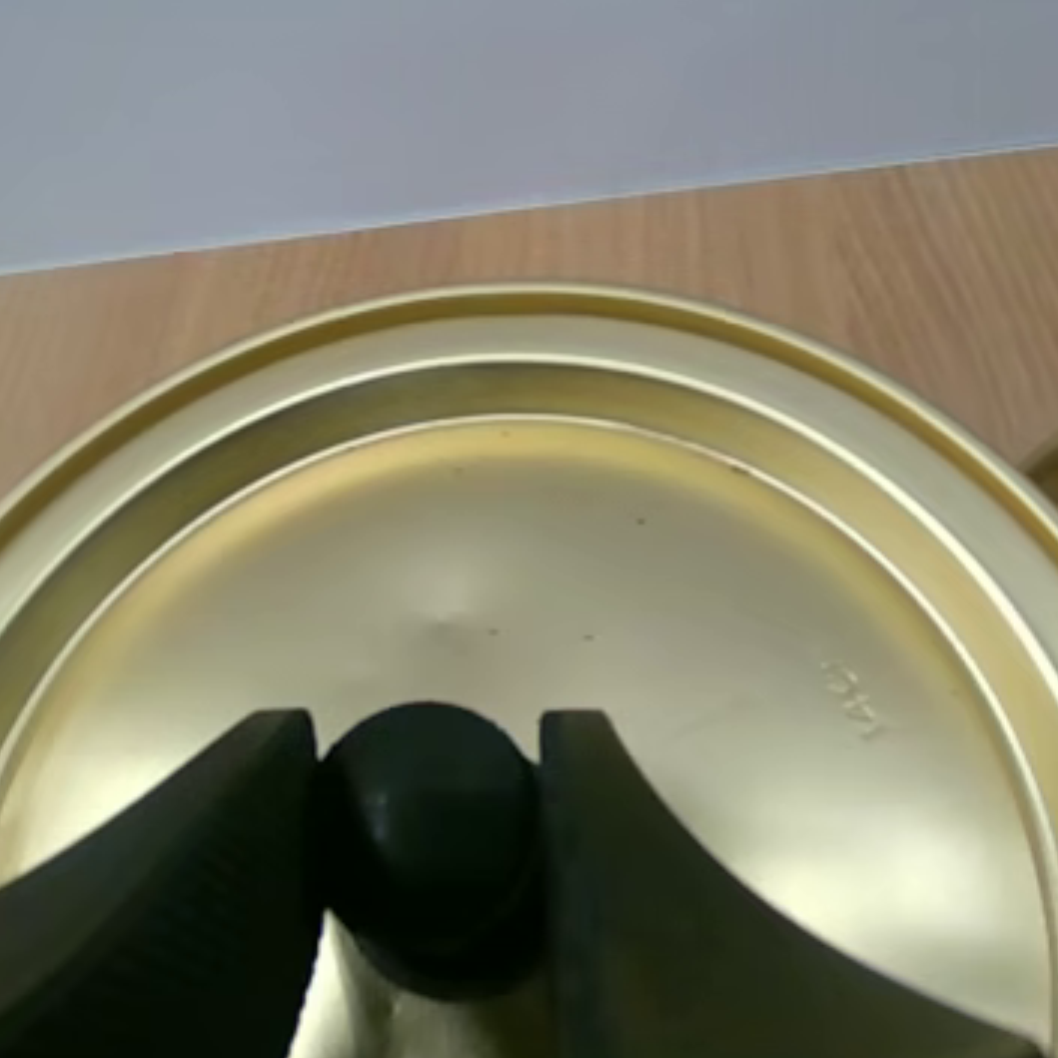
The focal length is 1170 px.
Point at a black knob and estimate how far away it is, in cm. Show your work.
Pixel: (436, 822)
Edge pixels: (427, 702), (437, 995)
Apparent span = √((437 - 427)² + (995 - 702)²) = 293 px
Physical span ≈ 2.8 cm
Depth = focal length × physical span / apparent span = 1170 × 2.8 / 293 = 11.2 cm
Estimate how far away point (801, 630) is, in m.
0.153
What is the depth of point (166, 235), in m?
0.341
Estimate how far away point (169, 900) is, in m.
0.082
